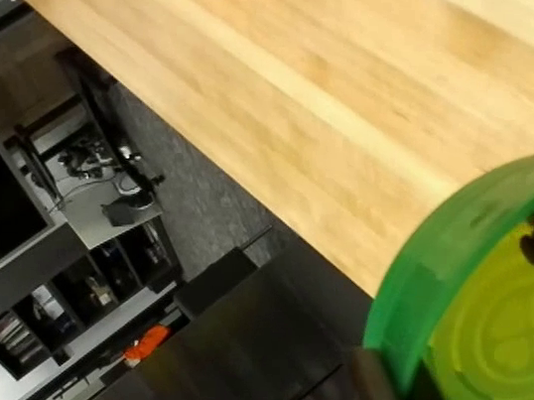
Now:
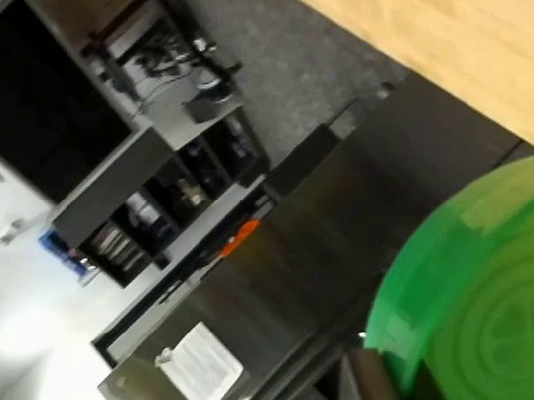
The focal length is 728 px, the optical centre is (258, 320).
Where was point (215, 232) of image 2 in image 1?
[120, 333]
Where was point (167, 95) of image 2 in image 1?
[87, 195]
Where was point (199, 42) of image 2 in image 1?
[124, 150]
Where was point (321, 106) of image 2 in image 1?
[237, 228]
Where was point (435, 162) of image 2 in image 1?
[344, 297]
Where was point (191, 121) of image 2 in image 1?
[108, 223]
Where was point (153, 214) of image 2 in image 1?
[57, 309]
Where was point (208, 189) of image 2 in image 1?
[118, 290]
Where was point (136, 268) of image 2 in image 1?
[33, 361]
